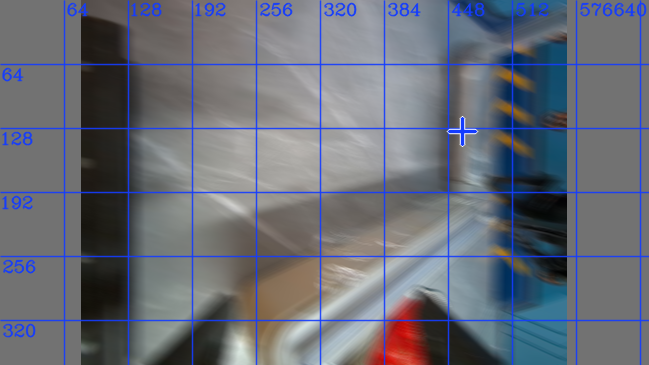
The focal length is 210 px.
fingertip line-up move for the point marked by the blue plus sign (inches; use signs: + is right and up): (9.1, 0.1)
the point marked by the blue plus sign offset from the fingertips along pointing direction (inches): 11.6
